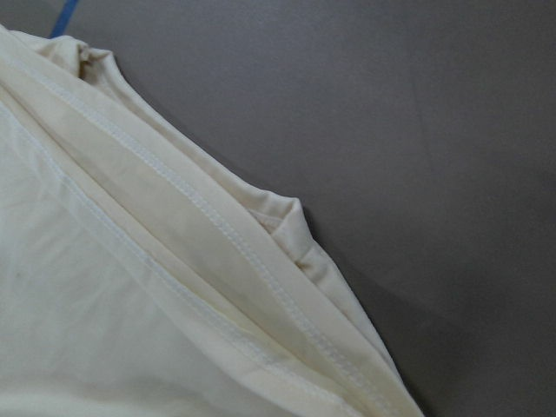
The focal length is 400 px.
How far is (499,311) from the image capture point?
0.17 meters

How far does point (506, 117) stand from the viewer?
17.1 cm

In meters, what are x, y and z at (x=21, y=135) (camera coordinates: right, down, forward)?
(-0.170, -0.048, 0.265)

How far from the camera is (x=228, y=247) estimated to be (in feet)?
0.71

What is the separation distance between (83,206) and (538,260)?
239 mm

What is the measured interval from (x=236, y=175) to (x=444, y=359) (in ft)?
0.44

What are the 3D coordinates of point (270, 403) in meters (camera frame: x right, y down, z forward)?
(-0.004, 0.098, 0.201)

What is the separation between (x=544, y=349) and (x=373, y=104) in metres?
0.13

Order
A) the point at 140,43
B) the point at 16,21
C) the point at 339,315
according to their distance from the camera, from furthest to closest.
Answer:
the point at 16,21 > the point at 140,43 > the point at 339,315

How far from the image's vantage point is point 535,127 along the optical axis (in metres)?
0.17

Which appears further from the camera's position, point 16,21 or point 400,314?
point 16,21

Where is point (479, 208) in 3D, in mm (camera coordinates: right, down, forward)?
(88, 0, 176)

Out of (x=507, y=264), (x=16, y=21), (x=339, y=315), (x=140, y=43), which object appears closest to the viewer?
(x=507, y=264)

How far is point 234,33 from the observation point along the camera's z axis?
21.2 centimetres

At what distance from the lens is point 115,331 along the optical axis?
237mm

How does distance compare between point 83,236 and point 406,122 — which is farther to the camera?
point 83,236

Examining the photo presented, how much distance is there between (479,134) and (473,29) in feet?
0.14

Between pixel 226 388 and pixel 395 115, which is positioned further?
pixel 226 388

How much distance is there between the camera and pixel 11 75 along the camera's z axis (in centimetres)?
27.0

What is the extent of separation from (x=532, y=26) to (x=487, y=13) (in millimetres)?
18

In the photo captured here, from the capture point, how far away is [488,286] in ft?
0.58

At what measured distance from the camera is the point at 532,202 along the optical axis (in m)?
0.17

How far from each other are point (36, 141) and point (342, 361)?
231 millimetres
